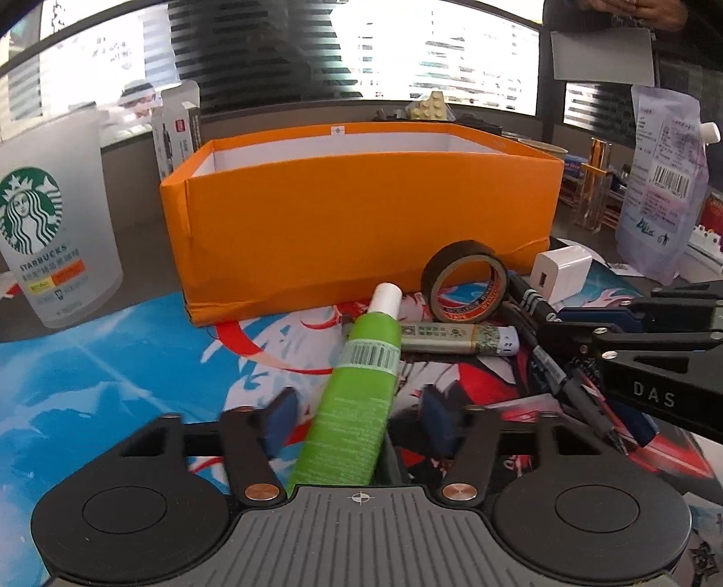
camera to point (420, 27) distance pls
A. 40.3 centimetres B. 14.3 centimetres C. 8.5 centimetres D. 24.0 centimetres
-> A
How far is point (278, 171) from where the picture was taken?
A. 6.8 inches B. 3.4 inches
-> A
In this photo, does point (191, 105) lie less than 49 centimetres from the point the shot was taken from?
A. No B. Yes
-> B
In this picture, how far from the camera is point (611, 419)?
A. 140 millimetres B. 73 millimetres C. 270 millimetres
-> A
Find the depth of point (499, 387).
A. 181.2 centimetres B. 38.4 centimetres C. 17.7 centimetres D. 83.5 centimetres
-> C
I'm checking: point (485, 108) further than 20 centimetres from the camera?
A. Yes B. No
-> A
